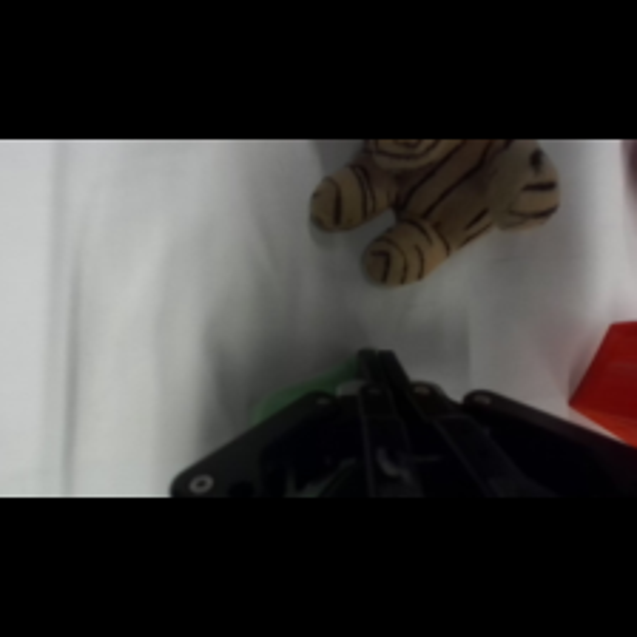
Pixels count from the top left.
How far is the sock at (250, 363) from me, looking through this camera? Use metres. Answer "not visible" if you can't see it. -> not visible
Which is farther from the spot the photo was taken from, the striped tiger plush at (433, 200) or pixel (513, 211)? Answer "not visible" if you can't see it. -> Comparing how far the striped tiger plush at (433, 200) and pixel (513, 211) are from the camera, the farther is the striped tiger plush at (433, 200).
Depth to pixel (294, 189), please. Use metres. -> Pixel (294, 189) is at a depth of 0.184 m.
